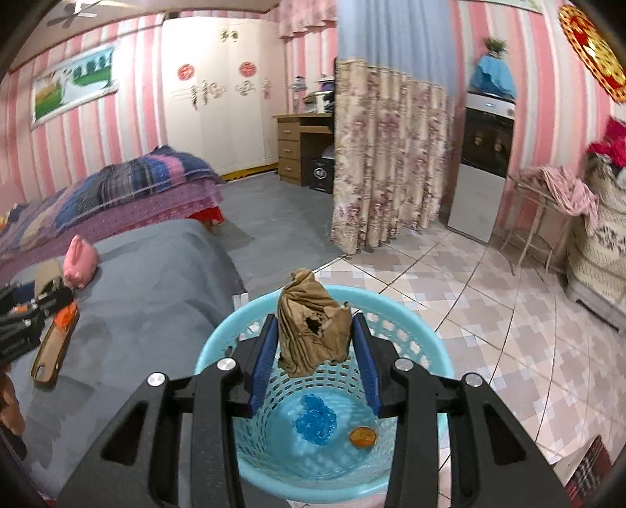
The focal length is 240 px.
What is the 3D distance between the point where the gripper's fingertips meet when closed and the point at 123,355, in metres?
0.253

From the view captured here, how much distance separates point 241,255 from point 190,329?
3.551 feet

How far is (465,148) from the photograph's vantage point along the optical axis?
124.7 cm

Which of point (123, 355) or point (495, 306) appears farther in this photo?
point (495, 306)

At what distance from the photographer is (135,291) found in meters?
0.296

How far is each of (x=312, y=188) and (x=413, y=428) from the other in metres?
2.326

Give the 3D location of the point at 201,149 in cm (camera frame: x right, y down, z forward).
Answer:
(-124.3, -119.5, 228.5)

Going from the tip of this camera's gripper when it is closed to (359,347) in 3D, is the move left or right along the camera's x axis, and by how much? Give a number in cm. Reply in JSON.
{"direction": "right", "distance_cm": 1.8}

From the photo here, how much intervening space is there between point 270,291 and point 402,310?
849 mm

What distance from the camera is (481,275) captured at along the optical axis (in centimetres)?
109.7

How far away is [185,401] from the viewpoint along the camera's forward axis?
6.0 cm

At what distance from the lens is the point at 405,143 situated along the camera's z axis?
1050 millimetres

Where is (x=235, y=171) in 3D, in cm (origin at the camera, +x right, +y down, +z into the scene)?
(-93.8, -102.3, 268.1)

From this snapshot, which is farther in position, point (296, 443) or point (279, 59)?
point (279, 59)

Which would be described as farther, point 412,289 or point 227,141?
point 227,141

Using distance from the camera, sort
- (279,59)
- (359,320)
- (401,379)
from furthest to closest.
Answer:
(279,59) > (359,320) > (401,379)

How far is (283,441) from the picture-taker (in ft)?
1.019

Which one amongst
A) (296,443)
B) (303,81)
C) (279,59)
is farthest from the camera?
(279,59)

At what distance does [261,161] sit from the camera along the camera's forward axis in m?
2.844

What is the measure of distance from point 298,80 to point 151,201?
6.200 ft

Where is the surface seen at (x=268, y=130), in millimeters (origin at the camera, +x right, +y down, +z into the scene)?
(-571, -1590, 2708)

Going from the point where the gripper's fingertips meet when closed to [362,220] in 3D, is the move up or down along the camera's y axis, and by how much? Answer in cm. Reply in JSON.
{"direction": "up", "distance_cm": 20.8}

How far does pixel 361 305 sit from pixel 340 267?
899 millimetres

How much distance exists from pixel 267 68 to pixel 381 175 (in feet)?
8.087

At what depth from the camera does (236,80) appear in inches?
83.99

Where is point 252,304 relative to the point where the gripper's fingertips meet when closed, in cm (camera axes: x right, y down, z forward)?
(-7.3, 2.1, 14.7)

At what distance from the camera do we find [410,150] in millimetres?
1116
